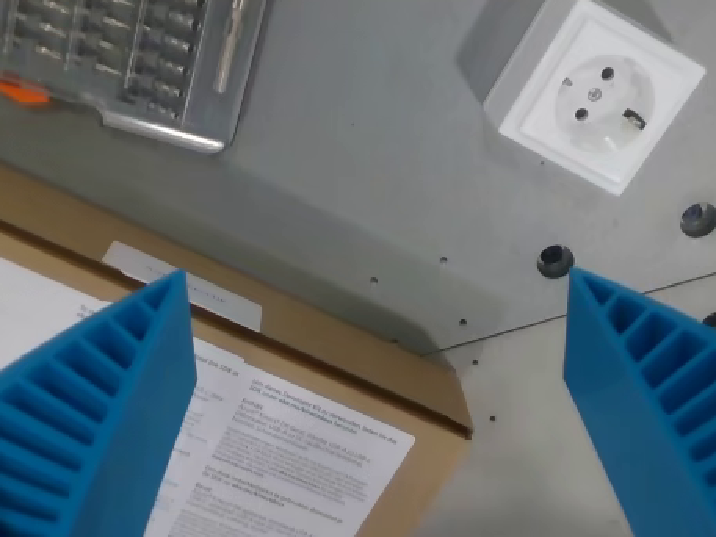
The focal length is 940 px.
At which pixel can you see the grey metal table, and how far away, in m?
(372, 136), 0.439 m

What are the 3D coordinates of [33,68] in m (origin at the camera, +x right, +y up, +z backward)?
(-0.138, 0.085, -0.411)

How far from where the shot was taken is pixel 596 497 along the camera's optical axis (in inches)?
20.69

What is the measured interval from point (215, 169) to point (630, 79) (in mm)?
190

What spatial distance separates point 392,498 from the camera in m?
0.45

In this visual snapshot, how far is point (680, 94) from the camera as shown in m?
0.38

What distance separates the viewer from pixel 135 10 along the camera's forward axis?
402 mm

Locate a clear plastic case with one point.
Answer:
[71, 11]

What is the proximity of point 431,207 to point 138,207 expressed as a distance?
140 mm

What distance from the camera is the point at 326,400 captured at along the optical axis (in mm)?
429

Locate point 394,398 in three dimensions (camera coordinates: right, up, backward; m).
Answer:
(0.017, -0.060, -0.433)

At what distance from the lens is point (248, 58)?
41.1cm

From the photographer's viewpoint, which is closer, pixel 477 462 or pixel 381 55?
pixel 381 55

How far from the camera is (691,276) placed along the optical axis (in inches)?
18.47

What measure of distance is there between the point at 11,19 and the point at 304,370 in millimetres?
193

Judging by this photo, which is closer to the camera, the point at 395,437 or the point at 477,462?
the point at 395,437

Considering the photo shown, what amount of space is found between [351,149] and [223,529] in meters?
0.20

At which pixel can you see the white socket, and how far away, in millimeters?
(594, 88), 394 millimeters

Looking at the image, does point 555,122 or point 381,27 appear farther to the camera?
point 381,27

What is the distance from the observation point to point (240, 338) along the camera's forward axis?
0.42 metres

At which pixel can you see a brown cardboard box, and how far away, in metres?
(337, 356), 0.437 metres
